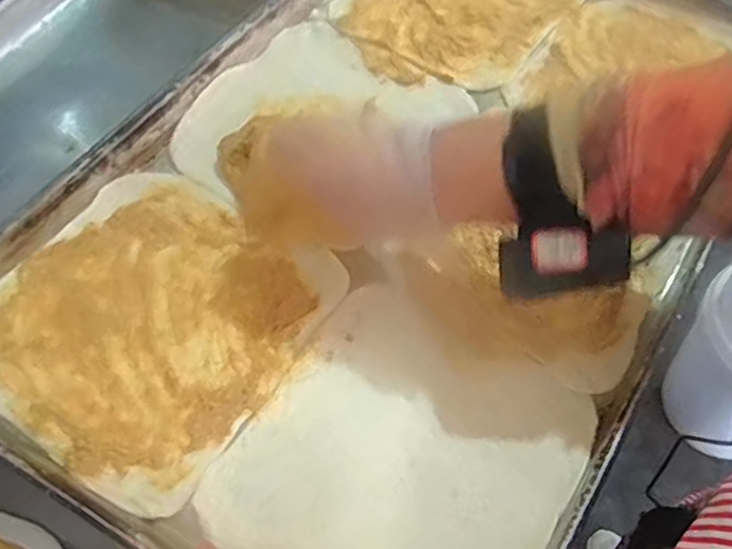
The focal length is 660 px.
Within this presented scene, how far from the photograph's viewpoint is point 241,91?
22.29 inches

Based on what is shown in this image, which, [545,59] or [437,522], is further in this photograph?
[545,59]

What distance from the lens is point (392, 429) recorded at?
1.293ft

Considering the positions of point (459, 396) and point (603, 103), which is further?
point (459, 396)

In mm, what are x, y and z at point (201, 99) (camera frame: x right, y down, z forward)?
(-122, -133, 563)

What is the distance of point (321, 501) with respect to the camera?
36.9 cm

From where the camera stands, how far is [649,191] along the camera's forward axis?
31.6cm

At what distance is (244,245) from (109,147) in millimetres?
123

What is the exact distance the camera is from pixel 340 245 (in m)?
0.465

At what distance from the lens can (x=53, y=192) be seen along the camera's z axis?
1.619 feet

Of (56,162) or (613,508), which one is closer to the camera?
(56,162)

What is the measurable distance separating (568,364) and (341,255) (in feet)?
0.560

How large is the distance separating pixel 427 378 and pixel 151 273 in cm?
19.6

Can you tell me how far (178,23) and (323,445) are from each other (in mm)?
464

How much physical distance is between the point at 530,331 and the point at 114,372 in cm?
25.6

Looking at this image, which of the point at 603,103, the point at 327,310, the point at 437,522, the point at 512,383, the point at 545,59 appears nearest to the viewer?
the point at 603,103

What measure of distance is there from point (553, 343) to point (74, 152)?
415 mm

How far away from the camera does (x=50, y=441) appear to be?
410 millimetres

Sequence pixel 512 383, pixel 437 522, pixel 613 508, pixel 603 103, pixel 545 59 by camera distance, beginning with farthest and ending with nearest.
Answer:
pixel 613 508 > pixel 545 59 > pixel 512 383 > pixel 437 522 > pixel 603 103

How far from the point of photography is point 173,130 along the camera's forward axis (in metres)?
0.545

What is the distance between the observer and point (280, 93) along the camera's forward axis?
22.36 inches

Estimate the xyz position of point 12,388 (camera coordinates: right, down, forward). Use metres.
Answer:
(-0.204, 0.071, 0.429)

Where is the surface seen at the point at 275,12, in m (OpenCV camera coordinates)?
(-0.068, -0.213, 0.592)
